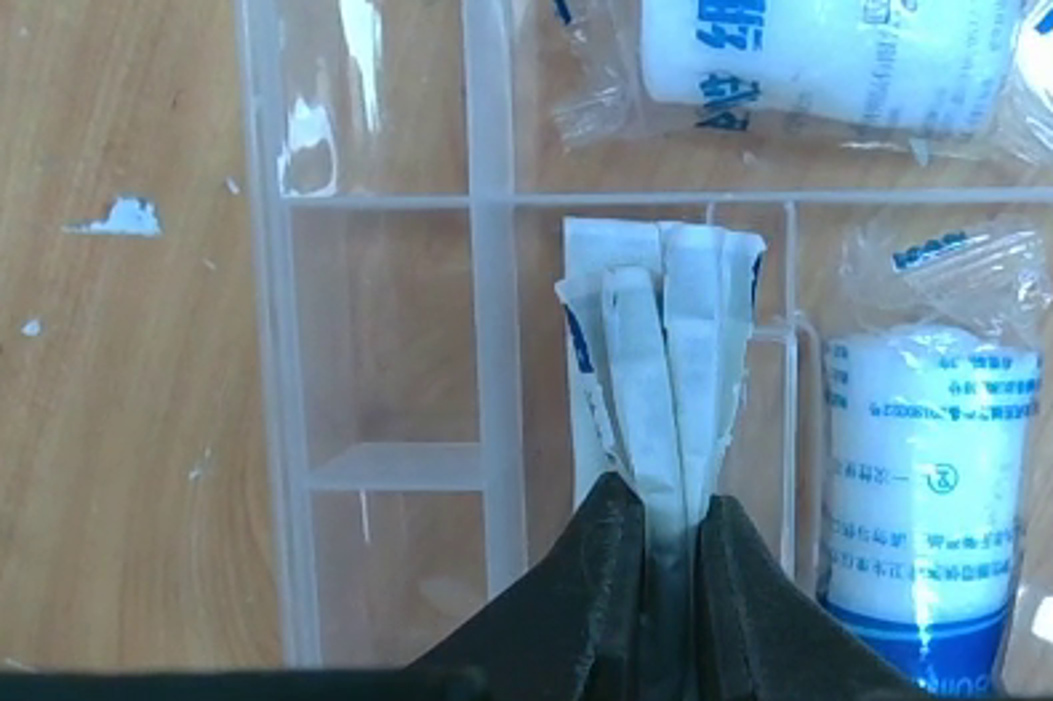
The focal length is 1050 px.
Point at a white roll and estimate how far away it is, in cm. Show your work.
Position in the image: (865, 14)
Endpoints: (642, 2), (1020, 17)
Size in the image = √((1020 - 642)² + (17 - 2)²) = 378 px
Real size ≈ 5.5 cm
Depth = focal length × real size / size in the image = 1050 × 5.5 / 378 = 15.3 cm
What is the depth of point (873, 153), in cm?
18.6
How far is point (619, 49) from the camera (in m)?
0.18
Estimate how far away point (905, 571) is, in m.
0.17
